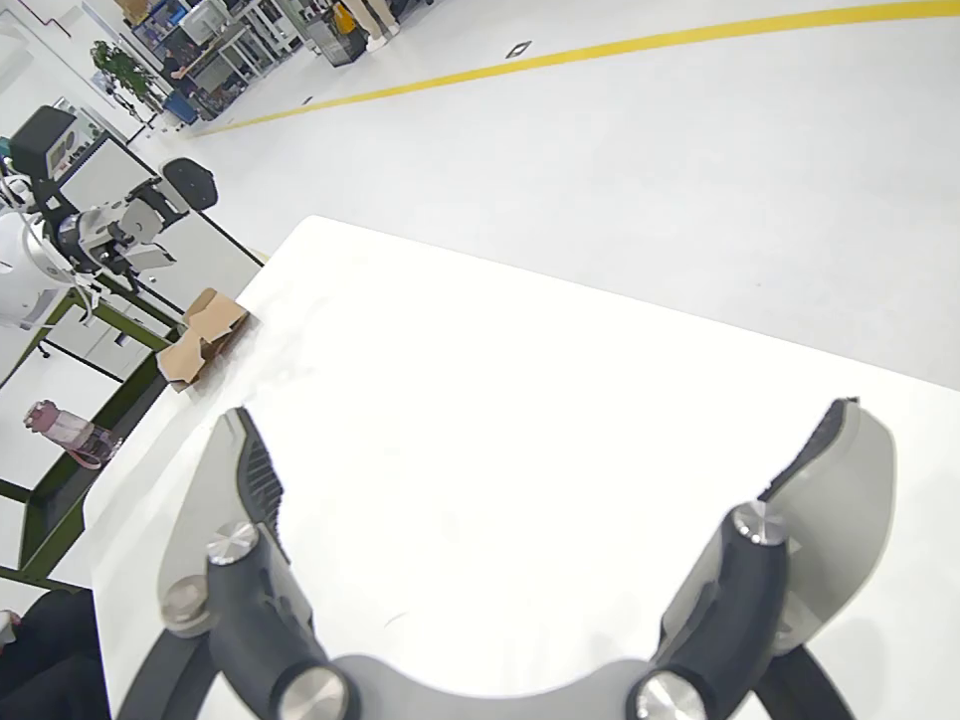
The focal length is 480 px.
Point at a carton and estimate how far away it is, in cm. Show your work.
Pixel: (215, 317)
Edge pixels: (163, 375), (231, 300)
Size in pixels = √((231 − 163)² + (375 − 300)²) = 101 px
Physical size ≈ 14.4 cm
Depth = focal length × physical size / size in pixels = 480 × 14.4 / 101 = 68.4 cm
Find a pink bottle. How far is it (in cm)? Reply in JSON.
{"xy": [92, 445], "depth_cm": 101.3}
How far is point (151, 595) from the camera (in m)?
0.497
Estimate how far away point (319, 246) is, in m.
0.730
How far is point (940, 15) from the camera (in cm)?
120.9
